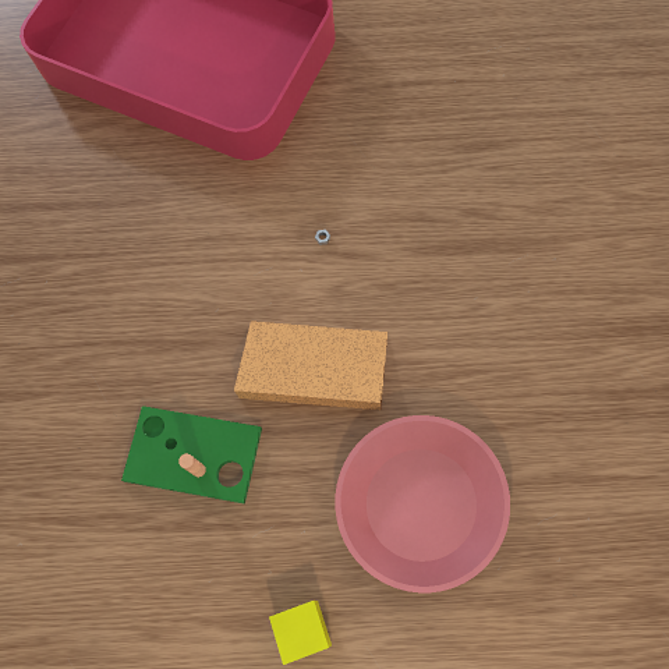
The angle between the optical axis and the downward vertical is 19 deg.
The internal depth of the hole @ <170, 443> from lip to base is 0.7cm.
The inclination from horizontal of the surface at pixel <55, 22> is 89 deg.
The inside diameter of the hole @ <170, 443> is 1.1cm.
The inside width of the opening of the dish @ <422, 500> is 13.8cm.
